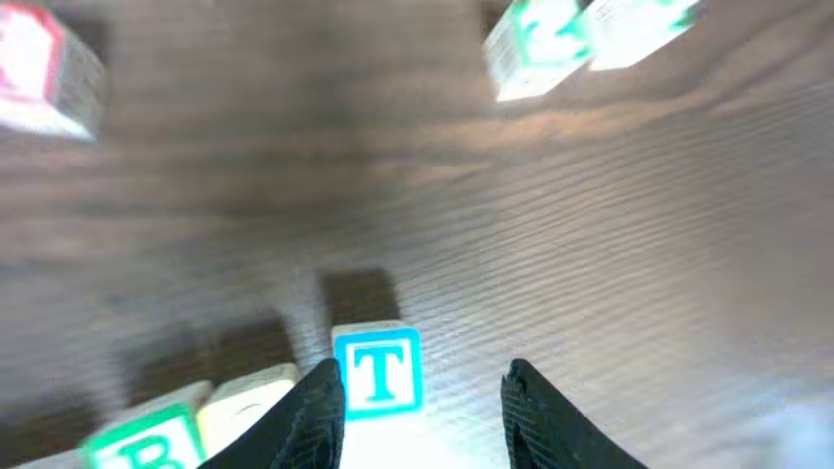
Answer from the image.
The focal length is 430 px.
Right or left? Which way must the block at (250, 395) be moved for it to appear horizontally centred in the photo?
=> Right.
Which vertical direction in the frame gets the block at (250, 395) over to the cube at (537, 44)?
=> Up.
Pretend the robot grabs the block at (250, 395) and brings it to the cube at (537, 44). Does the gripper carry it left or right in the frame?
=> Right.
